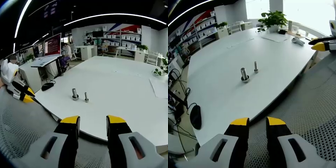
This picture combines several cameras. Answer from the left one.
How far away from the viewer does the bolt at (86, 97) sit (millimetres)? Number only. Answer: 375
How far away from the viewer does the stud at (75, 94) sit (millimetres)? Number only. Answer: 388
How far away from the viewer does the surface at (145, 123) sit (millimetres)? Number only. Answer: 199
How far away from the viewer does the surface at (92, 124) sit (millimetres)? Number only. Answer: 267
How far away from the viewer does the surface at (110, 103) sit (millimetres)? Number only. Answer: 347
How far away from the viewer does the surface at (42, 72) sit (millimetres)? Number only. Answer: 2435
